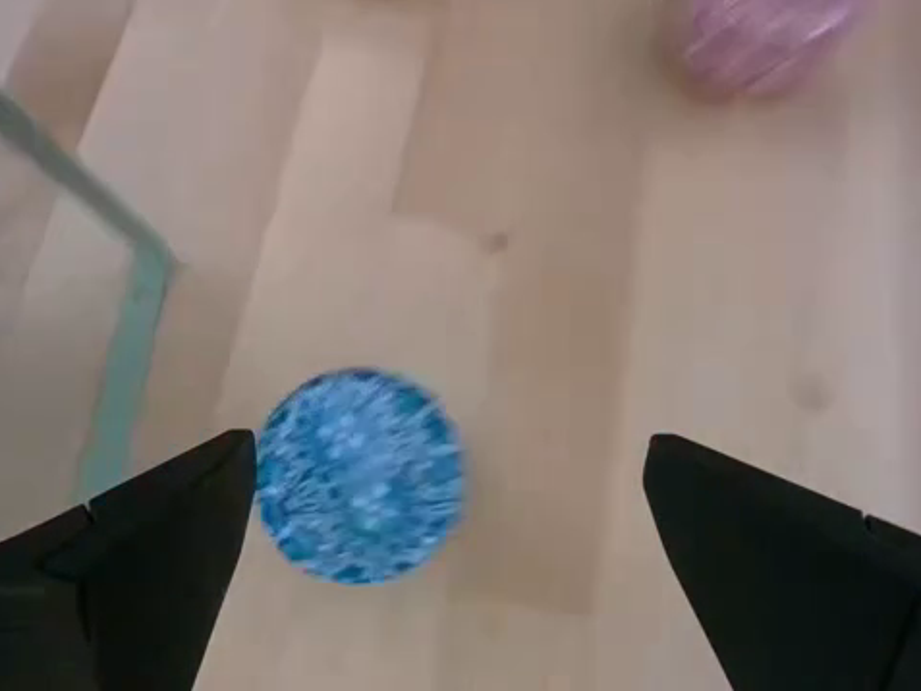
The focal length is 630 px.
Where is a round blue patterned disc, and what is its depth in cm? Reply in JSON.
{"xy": [354, 475], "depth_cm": 18.0}
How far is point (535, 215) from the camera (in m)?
0.245
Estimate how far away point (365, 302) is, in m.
0.241
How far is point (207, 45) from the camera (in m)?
0.284
